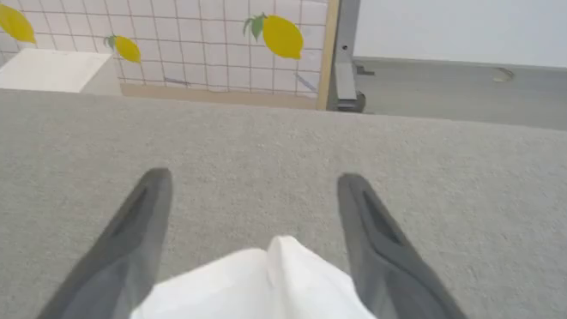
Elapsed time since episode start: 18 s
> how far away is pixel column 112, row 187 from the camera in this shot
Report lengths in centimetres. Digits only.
28.3
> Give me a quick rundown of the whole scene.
A two-fingered gripper is over a grey, fabric-like surface, with some white material at the bottom of the frame between its dark fingers. Behind the surface there's a white grid-patterned panel with lemons on the left, and a metal post and pale wall or panel to the right.
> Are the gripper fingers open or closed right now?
Open, with a wide gap
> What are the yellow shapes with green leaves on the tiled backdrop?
They look like lemons printed on a white tile-pattern surface.
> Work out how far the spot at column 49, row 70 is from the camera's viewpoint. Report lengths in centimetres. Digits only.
83.7
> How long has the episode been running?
18 s
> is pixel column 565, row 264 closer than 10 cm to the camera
No.
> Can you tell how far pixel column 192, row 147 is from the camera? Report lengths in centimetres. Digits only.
32.4
